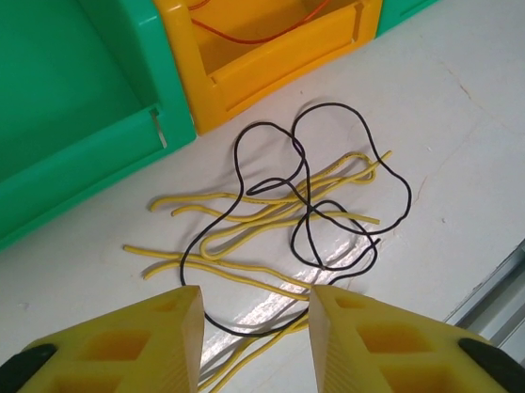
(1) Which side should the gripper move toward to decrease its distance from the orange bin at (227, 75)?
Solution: Left
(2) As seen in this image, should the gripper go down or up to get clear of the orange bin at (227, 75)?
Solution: Down
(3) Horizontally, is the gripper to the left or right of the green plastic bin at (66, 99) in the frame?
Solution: Right
